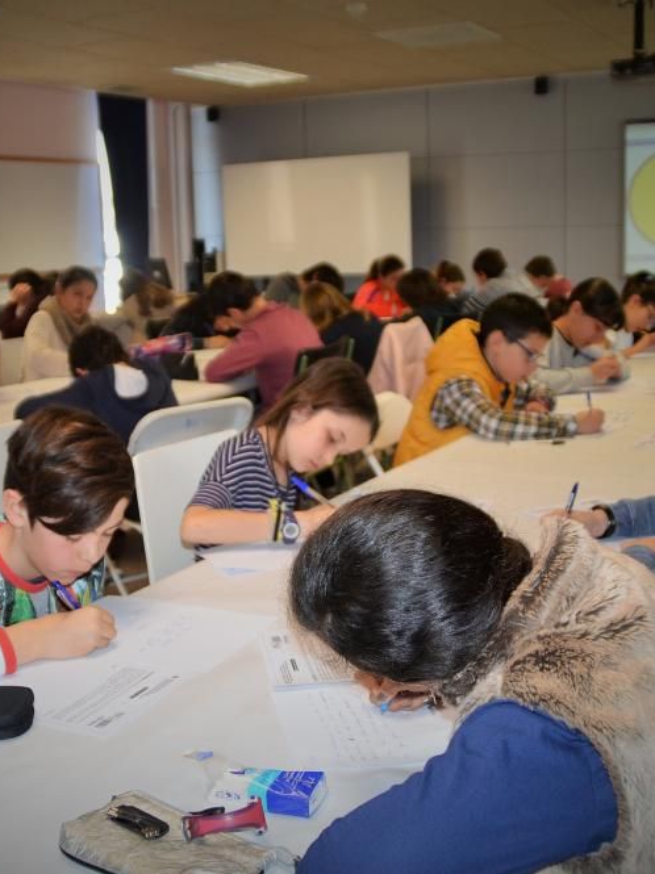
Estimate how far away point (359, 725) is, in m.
1.505
